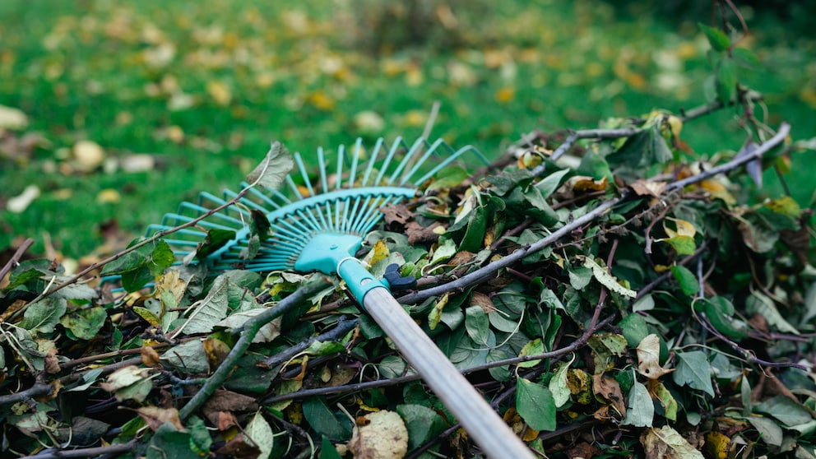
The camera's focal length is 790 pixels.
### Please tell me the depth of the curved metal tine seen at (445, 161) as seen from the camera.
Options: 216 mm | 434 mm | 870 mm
870 mm

